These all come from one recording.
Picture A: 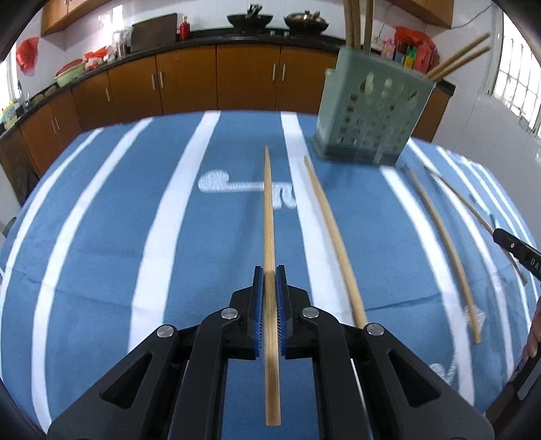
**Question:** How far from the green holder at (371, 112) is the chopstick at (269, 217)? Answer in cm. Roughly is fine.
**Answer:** Straight line: 18cm.

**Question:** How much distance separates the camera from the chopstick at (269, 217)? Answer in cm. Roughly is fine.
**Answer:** Approximately 16cm.

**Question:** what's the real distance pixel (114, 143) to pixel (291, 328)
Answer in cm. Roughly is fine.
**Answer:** Somewhere around 37cm.

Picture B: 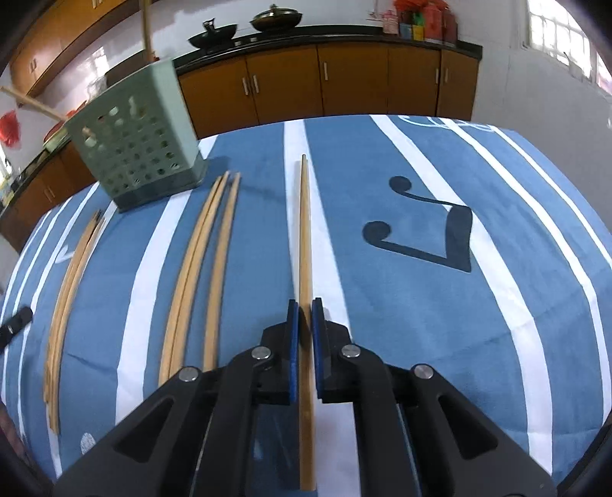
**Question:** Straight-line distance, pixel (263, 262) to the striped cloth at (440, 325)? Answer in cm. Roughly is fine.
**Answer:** That's roughly 12cm.

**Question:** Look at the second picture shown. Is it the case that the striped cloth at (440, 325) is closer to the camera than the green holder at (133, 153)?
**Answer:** yes

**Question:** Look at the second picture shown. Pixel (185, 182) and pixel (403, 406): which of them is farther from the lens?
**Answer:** That's pixel (185, 182).

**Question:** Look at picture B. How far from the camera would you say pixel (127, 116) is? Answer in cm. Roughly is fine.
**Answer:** The camera is 15cm from pixel (127, 116).

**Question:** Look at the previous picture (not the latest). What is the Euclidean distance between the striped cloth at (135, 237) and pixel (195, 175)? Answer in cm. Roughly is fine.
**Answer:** Roughly 9cm in a straight line.

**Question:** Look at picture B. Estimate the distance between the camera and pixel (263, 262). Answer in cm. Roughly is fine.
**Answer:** It's roughly 16cm from the lens.

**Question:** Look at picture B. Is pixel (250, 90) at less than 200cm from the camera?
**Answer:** yes

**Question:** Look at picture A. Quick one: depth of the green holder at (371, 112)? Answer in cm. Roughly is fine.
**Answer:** It's 20cm away.

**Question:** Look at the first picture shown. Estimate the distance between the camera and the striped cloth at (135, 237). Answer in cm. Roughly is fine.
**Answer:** Roughly 16cm from the viewpoint.

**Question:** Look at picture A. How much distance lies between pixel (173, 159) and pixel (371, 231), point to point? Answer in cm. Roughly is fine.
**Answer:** That's roughly 24cm.

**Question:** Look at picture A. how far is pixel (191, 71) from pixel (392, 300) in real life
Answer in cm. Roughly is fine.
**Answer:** Around 140cm.

